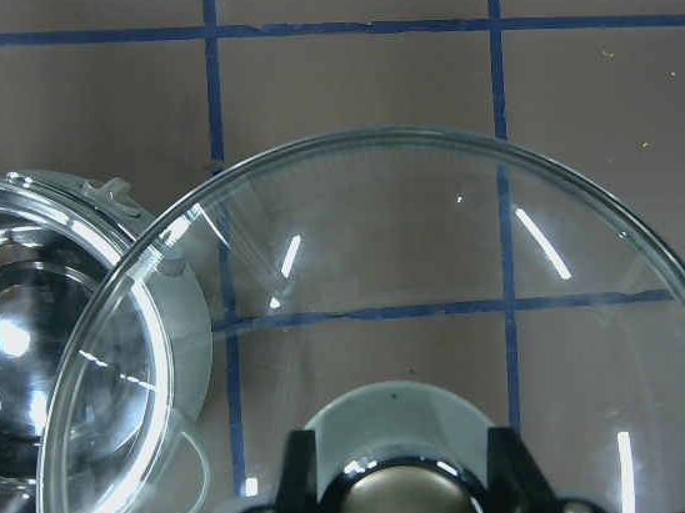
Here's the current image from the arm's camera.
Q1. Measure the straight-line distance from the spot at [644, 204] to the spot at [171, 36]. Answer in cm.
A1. 41.9 cm.

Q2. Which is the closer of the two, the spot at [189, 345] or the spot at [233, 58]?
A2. The spot at [189, 345].

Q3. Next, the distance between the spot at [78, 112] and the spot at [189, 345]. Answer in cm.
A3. 22.9 cm.

